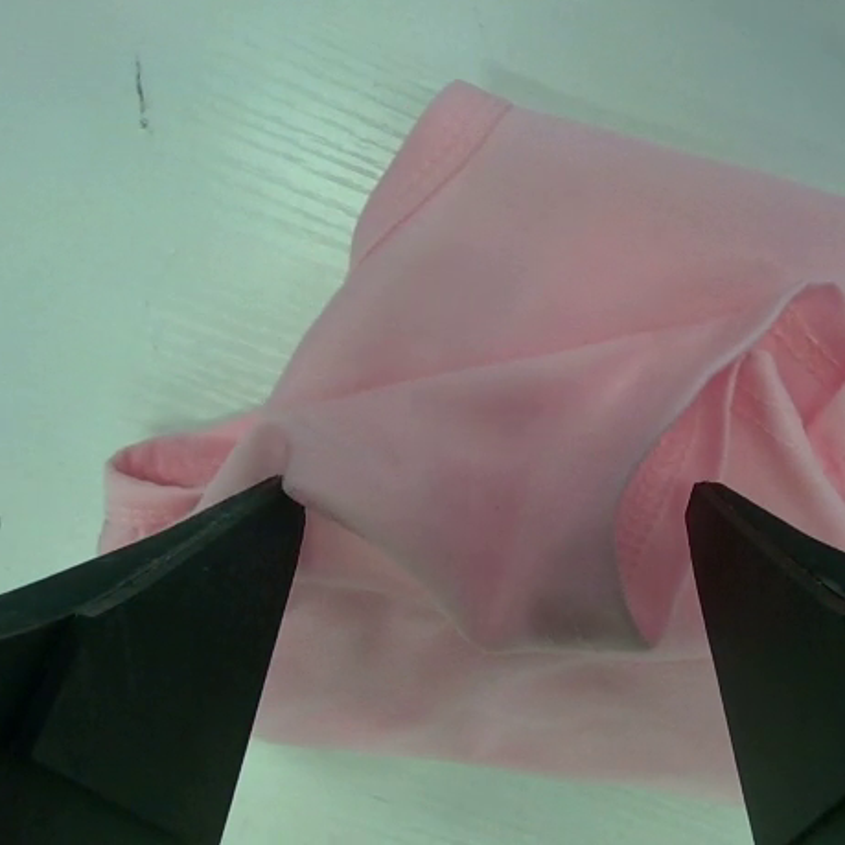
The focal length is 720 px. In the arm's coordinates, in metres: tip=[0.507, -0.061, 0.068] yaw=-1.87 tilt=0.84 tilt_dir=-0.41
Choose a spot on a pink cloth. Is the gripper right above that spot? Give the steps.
Pink cloth: at (584, 321)
Where the gripper would land: (492, 491)
Error right in the image ~ 0.024 m
Error up in the image ~ 0.038 m
Image right, in the arm's axes = (cos(yaw), sin(yaw)) = (cos(-1.87), sin(-1.87)) = (-0.295, -0.956)
Image up, in the arm's axes = (-sin(yaw), cos(yaw)) = (0.956, -0.295)
Move = error right * image right + error up * image up = 0.024 * (-0.295, -0.956) + 0.038 * (0.956, -0.295) = (0.029, -0.034) m
Goal = tip + move = (0.507, -0.061) + (0.029, -0.034) = (0.536, -0.095) m
Length of the move = sqrt(0.029**2 + (-0.034)**2) = 0.045 m
Lined up (within 0.02 m)? 0.045 >= 0.02, so no
